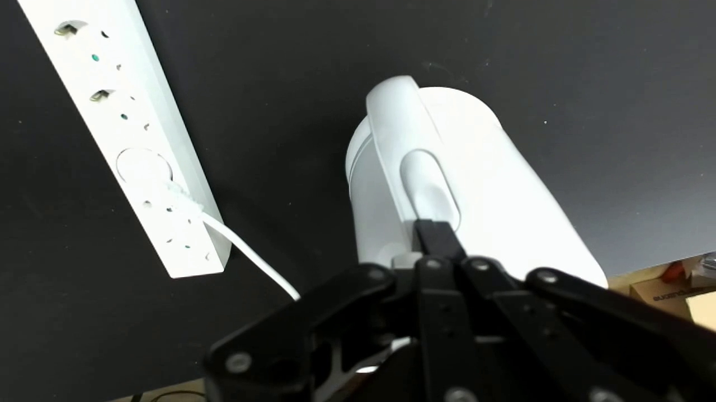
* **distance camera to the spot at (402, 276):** 5 inches
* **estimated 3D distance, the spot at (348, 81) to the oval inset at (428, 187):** 6 inches
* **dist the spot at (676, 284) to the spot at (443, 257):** 68 inches
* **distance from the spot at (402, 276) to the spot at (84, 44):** 10 inches
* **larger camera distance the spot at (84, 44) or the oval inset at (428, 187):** the spot at (84, 44)
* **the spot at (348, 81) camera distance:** 12 inches
